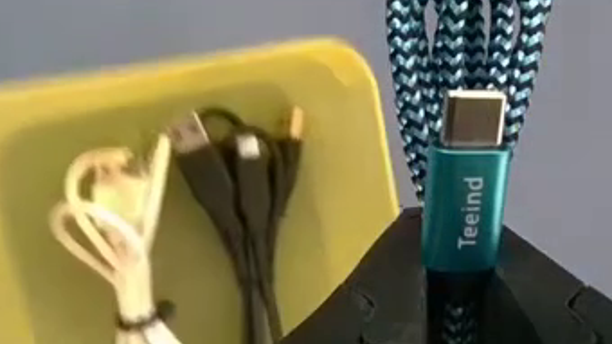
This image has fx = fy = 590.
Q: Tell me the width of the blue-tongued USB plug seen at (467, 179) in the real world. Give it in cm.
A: About 1.1 centimeters.
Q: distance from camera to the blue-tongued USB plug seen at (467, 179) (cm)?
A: About 8.0 centimeters.
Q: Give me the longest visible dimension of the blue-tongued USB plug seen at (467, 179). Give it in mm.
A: About 25 millimeters.
